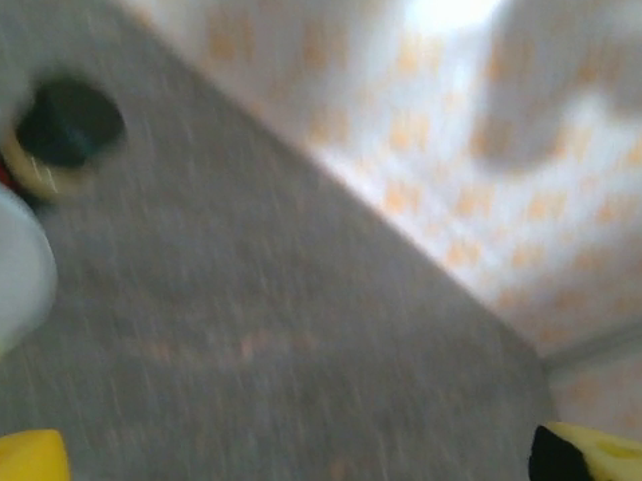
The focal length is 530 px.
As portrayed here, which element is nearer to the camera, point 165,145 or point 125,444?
point 125,444

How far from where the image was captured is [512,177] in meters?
0.657

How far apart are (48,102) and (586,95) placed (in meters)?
0.554

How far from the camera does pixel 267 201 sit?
1.616 feet

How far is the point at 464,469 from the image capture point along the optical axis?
52.5 cm

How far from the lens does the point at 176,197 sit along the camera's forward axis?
39.5 centimetres

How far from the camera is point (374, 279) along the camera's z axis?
0.581 metres

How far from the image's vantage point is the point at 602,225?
2.371 feet

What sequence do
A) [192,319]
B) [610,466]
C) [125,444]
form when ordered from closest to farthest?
[610,466] < [125,444] < [192,319]

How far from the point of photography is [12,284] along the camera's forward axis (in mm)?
198

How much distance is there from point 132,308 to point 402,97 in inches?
15.02

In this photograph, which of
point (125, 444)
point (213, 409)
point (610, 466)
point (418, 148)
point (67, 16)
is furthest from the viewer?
point (418, 148)

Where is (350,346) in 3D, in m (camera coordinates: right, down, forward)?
(0.026, 0.096, 0.479)

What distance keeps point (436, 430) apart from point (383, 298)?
145 mm

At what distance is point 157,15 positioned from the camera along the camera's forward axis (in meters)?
0.495

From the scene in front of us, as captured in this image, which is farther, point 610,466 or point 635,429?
point 635,429

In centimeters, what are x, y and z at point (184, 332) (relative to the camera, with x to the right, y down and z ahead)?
(-8.8, 6.0, 33.5)

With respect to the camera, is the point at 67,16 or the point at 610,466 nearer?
the point at 610,466

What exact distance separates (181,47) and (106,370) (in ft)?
1.139

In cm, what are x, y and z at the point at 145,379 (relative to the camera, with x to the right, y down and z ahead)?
(-10.1, 8.0, 29.5)

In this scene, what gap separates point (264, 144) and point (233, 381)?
10.86 inches

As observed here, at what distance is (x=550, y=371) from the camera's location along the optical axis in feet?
3.071

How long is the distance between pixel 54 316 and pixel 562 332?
33.22 inches
